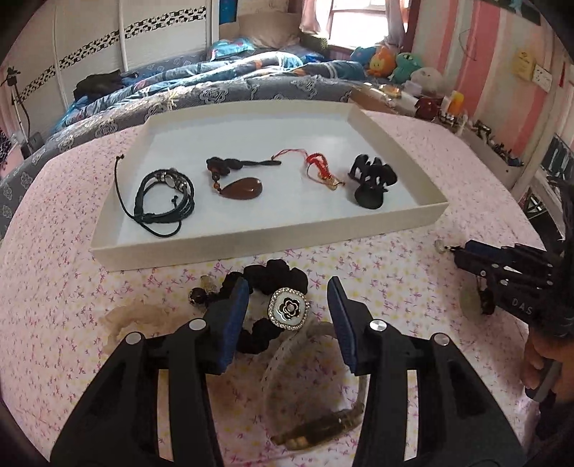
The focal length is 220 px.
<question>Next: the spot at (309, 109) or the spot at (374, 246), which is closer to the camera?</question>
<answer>The spot at (374, 246).</answer>
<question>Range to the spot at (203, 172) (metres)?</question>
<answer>0.226 m.</answer>
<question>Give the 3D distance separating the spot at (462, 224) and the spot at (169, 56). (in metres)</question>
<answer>2.697 m.</answer>
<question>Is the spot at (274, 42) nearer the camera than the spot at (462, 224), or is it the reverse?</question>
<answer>The spot at (462, 224).</answer>
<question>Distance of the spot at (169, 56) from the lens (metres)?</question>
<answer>1.557 m.</answer>
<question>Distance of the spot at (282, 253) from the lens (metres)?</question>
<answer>0.173 m.</answer>
